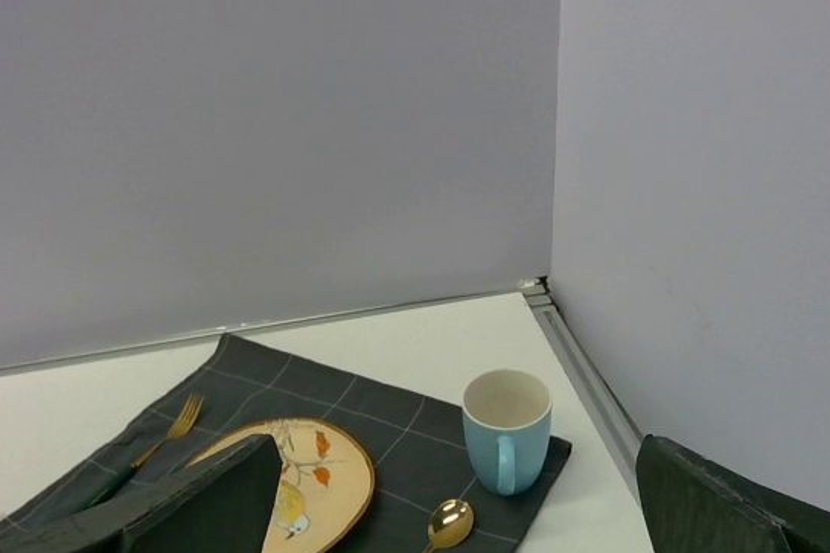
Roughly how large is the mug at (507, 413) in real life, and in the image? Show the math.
Real size ≈ 11.7 cm
Edges: (507, 369), (507, 495)
Size in the image = 495 − 369 = 126 px
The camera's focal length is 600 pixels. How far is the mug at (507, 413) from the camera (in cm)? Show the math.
Depth = focal length × real size / size in the image = 600 × 11.7 / 126 = 55.7 cm
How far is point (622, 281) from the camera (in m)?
0.66
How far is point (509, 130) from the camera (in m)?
0.77
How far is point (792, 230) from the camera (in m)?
0.40
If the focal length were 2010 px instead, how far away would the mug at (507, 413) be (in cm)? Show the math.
Depth = focal length × real size / size in the image = 2010 × 11.7 / 126 = 186.6 cm
